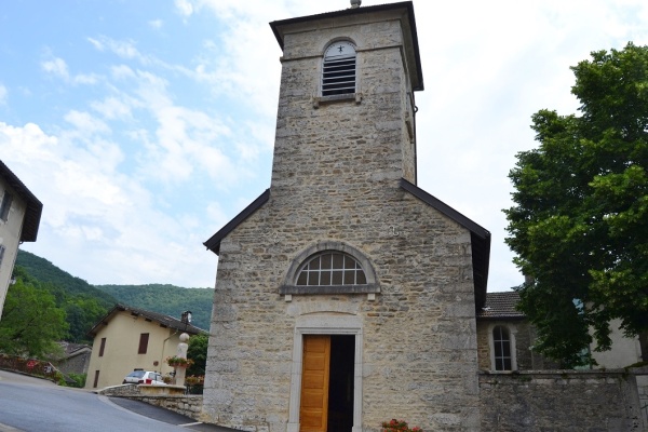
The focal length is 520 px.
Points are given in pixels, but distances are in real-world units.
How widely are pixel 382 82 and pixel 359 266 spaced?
5.22 m

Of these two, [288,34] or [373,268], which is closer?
[373,268]

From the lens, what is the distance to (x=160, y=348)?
1211 inches

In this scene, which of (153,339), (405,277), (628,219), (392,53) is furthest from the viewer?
(153,339)

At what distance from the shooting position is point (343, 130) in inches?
547

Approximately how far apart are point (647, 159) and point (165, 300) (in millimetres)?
59993

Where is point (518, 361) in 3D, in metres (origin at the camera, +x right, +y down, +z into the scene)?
(7.08, 5.28, 18.89)

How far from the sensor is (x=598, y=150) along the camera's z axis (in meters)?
11.2

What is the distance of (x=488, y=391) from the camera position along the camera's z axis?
10.6 meters

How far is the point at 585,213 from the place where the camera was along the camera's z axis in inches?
433

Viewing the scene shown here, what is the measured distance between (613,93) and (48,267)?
207 ft

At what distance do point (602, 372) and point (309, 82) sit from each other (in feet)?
33.1

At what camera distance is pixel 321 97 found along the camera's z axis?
14.3 metres

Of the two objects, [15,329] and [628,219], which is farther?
[15,329]

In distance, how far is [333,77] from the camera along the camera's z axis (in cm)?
1469

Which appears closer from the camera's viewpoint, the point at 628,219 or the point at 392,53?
the point at 628,219

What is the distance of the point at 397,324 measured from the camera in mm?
11477

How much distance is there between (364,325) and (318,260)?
77.4 inches

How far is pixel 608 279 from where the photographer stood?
10.1 metres

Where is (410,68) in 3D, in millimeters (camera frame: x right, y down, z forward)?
(2844, -4822, 17016)

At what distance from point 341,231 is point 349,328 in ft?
7.73

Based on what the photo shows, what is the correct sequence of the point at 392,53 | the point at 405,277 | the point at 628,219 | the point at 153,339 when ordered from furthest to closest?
1. the point at 153,339
2. the point at 392,53
3. the point at 405,277
4. the point at 628,219

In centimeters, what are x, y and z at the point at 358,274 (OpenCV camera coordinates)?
(80, 138, 1221)
